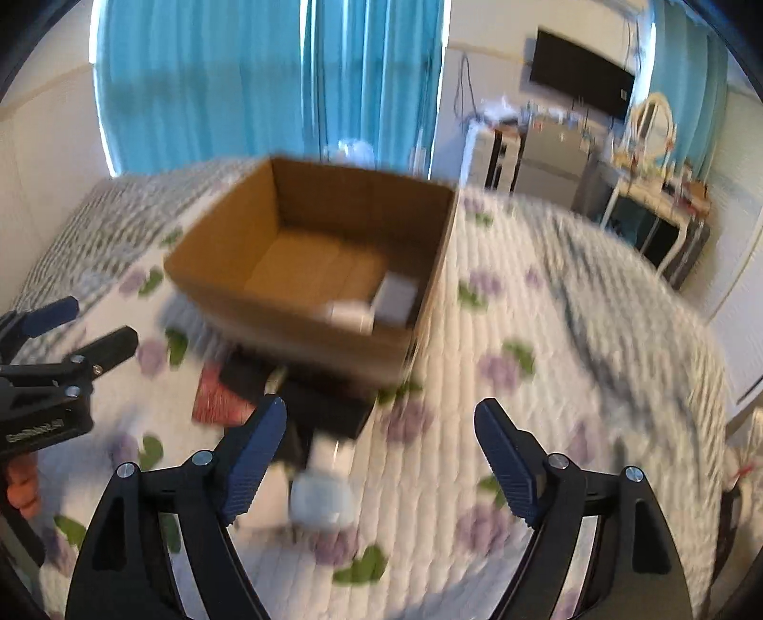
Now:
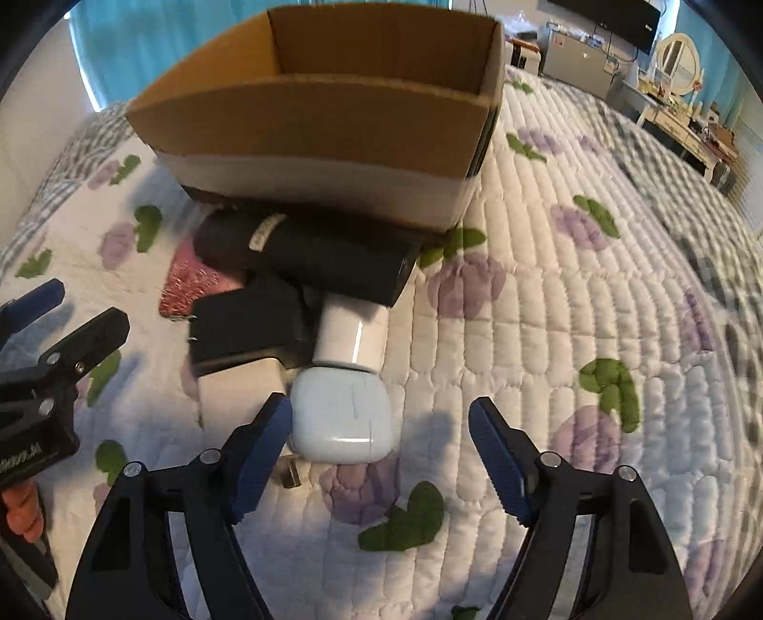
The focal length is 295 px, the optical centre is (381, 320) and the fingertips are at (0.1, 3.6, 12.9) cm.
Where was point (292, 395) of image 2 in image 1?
[292, 488]
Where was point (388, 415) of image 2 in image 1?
[352, 504]
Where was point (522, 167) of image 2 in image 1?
[465, 320]
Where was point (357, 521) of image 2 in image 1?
[332, 565]
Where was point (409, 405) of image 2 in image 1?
[366, 498]
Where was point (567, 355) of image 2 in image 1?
[470, 472]
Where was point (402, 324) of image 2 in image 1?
[364, 447]
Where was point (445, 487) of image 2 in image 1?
[386, 549]
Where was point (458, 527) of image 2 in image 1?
[396, 573]
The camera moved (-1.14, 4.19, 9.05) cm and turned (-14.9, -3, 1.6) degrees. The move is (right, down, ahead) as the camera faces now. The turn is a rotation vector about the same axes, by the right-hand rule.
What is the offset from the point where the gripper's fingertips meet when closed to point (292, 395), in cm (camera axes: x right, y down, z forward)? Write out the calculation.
In image 1: (292, 488)
Lens distortion: too large to triangulate
Depth by eye ≈ 12.8 cm
Right of the camera ≈ -4.1 cm
Down from the camera ≈ 3.5 cm
From the fingertips = (right, down, depth) − fingertips = (-4.1, 3.5, 12.8) − (0.1, 3.6, 12.9) = (-4.2, -0.1, -0.1) cm
Would the fingertips close on that exact spot? maybe
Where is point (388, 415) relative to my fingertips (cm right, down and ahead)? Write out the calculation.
In image 1: (352, 504)
Lens distortion: too large to triangulate
Depth by eye ≈ 12.8 cm
Right of the camera ≈ 0.3 cm
Down from the camera ≈ 4.3 cm
From the fingertips = (right, down, depth) − fingertips = (0.3, 4.3, 12.8) − (0.1, 3.6, 12.9) = (0.2, 0.7, -0.1) cm
Would the fingertips close on that exact spot? yes
